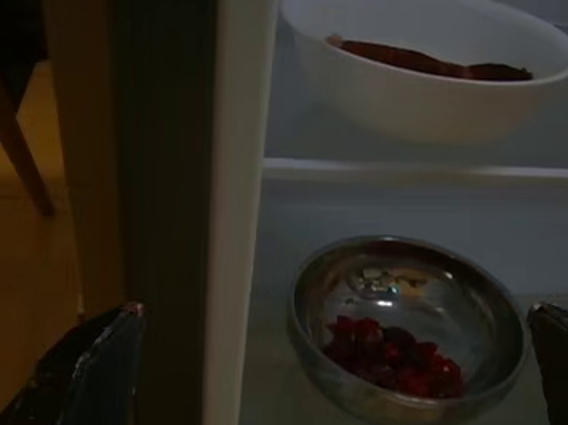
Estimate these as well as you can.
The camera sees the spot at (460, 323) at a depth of 47.7 cm.
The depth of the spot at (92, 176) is 16.6 cm.
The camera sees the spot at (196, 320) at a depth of 18.6 cm.
